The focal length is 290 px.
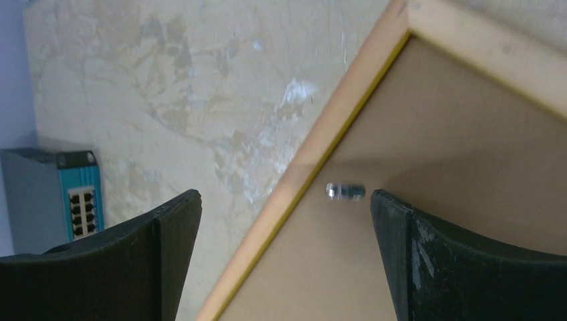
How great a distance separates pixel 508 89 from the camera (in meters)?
0.12

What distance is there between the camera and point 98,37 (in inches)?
12.99

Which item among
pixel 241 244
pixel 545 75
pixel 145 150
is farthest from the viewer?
pixel 145 150

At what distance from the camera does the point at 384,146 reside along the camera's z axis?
157mm

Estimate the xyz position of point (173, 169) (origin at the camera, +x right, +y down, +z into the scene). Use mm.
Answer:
(-110, 4, 276)

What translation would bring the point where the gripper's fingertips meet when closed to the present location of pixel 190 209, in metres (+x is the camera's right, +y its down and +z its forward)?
(-0.043, 0.005, -0.017)

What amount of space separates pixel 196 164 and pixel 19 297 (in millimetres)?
205

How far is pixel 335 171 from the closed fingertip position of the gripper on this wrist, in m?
0.04

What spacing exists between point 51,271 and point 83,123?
0.41 m

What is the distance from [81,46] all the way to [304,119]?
13.54 inches

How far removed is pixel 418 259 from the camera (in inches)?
3.82

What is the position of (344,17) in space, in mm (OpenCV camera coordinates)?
(31, -82, 160)

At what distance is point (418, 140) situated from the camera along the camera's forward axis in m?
0.15

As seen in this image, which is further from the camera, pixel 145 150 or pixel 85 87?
pixel 85 87

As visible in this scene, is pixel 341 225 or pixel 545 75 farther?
pixel 341 225

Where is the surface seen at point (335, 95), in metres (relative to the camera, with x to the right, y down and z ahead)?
(0.027, -0.040, 0.169)

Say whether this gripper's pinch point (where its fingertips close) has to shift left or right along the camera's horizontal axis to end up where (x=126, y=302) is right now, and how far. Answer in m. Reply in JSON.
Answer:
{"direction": "left", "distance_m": 0.044}

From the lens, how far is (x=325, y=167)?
17.9cm

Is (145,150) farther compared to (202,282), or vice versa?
(145,150)

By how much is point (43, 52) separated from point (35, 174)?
0.19 metres

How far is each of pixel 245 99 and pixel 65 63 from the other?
0.34 metres

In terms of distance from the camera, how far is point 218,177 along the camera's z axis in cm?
24.0

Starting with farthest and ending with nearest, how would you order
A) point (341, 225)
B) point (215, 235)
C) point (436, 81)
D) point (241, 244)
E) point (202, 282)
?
point (202, 282) > point (215, 235) > point (241, 244) > point (341, 225) > point (436, 81)

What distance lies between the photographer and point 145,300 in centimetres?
9.2

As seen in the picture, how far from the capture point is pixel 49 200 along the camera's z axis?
1.230ft

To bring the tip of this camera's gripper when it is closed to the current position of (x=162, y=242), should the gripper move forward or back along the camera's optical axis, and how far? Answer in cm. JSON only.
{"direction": "back", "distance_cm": 4.6}

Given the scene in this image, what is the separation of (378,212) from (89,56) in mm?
387
